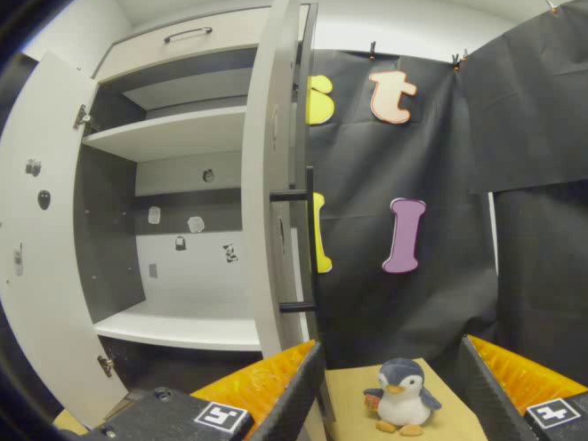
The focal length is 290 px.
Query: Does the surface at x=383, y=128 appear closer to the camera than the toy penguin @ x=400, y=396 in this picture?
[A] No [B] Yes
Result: A
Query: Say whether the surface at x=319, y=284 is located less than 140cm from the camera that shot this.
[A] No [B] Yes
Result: B
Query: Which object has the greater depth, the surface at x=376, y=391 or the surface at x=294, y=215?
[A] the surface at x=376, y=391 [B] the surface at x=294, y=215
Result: A
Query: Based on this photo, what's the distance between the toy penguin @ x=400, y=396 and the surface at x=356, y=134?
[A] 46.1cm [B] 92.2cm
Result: B
